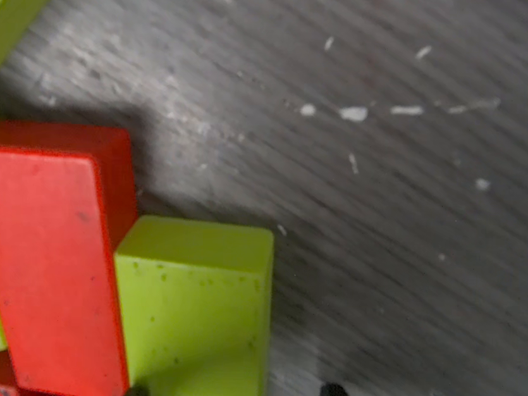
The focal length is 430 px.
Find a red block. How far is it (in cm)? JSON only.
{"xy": [46, 176], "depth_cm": 7.5}
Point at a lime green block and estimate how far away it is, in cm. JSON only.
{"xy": [194, 271], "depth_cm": 7.8}
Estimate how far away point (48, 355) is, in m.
0.094
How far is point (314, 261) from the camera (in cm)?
8.8
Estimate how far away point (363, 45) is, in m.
0.070
